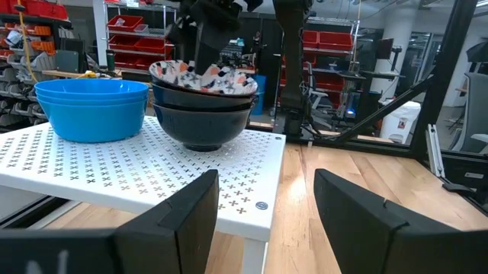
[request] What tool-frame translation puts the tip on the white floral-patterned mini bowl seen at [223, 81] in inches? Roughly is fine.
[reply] left by 2 in, up by 1 in, forward by 9 in
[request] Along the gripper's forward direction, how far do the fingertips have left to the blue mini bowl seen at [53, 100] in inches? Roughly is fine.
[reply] 6 in
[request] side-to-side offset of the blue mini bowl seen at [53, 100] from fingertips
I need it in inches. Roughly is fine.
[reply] left by 8 in
